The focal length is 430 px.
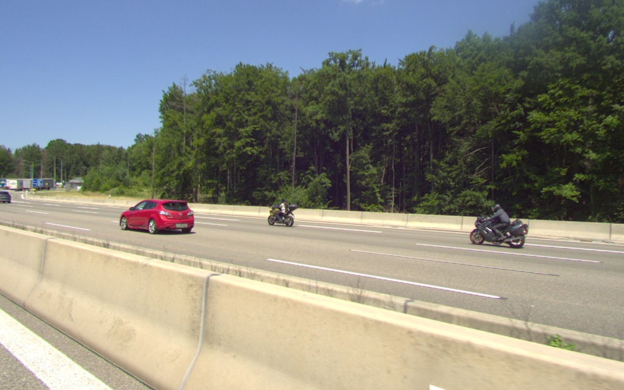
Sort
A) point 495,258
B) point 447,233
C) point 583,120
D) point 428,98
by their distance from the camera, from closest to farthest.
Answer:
1. point 495,258
2. point 447,233
3. point 583,120
4. point 428,98

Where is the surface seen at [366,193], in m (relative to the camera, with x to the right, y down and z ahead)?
(9.91, -0.31, 76.89)

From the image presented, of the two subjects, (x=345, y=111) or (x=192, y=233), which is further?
(x=345, y=111)

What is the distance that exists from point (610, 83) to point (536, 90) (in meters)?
7.01

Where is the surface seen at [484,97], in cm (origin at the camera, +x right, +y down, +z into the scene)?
(1917, -1052, 4663)

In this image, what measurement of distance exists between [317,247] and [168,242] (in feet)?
17.8

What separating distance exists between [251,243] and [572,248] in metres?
11.3

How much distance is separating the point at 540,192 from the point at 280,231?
32186mm

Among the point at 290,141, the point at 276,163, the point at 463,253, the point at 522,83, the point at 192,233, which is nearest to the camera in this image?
the point at 463,253

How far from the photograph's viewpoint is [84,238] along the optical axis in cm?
1650

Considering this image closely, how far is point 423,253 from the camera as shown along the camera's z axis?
13.8 m

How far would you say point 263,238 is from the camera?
17982 millimetres

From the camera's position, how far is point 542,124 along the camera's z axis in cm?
4083

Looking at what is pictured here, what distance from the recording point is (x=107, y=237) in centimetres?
1707

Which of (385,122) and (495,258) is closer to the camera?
(495,258)

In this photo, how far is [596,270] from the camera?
11.0m

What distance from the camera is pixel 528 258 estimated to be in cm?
1311

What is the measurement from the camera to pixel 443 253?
1379cm

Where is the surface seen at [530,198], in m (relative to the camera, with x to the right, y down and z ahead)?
(24.29, 0.36, 47.15)

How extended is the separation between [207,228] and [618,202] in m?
48.0

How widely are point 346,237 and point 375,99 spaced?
47.4m

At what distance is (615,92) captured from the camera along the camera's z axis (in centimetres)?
3908
